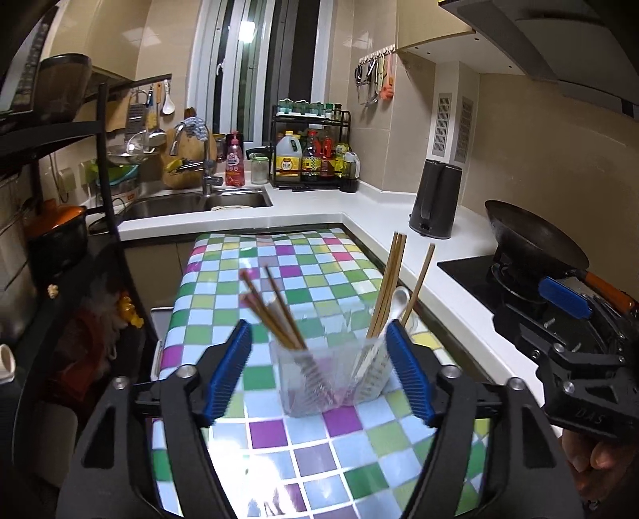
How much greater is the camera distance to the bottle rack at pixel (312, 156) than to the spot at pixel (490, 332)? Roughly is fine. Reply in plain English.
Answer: The bottle rack at pixel (312, 156) is more remote from the camera than the spot at pixel (490, 332) by 78 centimetres.
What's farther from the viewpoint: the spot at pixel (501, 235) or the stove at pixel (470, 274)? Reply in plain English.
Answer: From the camera's viewpoint, the farther of the spot at pixel (501, 235) and the stove at pixel (470, 274) is the stove at pixel (470, 274).
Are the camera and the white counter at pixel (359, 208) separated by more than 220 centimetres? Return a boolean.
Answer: False
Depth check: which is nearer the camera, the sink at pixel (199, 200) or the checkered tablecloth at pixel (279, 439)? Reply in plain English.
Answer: From the camera's viewpoint, the closer of the sink at pixel (199, 200) and the checkered tablecloth at pixel (279, 439) is the checkered tablecloth.
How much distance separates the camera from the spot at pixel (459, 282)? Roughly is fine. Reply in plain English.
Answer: In camera coordinates, the spot at pixel (459, 282) has a depth of 51 centimetres.
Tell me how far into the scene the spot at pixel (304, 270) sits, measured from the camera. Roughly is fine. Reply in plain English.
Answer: The spot at pixel (304, 270) is at a depth of 61 centimetres.
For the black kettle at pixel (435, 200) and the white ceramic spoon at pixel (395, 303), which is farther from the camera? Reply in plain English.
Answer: In this photo, of the black kettle at pixel (435, 200) and the white ceramic spoon at pixel (395, 303), the more distant one is the black kettle.
